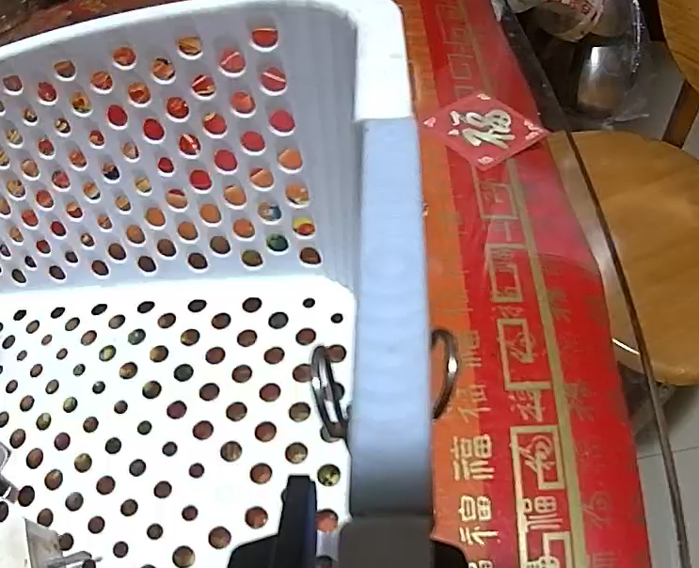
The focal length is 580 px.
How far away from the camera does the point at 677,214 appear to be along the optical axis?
28.74 inches

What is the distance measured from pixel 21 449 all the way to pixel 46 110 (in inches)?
5.10

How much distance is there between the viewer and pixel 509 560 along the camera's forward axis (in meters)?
0.169

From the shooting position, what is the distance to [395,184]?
93 millimetres

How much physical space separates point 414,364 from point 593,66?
0.885 metres

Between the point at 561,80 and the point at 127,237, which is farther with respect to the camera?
the point at 561,80

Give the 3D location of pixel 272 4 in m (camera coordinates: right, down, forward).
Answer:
(-0.021, -0.080, 0.149)

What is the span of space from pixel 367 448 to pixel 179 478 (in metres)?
0.142

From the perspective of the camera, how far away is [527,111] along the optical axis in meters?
0.310

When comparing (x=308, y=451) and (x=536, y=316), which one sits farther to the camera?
(x=536, y=316)

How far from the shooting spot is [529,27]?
2.437 ft

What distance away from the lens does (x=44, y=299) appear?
24.2 centimetres

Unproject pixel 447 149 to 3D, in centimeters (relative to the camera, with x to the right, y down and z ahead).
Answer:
(5.1, -7.1, 29.3)

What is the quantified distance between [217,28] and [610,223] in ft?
2.276

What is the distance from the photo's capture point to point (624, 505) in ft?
0.575

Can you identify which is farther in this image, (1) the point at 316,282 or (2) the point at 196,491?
(1) the point at 316,282

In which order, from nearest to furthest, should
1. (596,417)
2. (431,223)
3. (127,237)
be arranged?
1. (596,417)
2. (127,237)
3. (431,223)

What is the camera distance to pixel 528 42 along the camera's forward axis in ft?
1.180

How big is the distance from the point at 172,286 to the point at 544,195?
6.96 inches

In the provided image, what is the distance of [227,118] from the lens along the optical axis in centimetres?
18.1

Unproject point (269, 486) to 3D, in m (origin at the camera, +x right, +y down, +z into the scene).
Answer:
(-0.026, 0.066, 0.181)

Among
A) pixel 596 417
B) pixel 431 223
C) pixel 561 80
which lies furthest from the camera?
pixel 561 80

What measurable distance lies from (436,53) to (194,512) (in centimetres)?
30.8
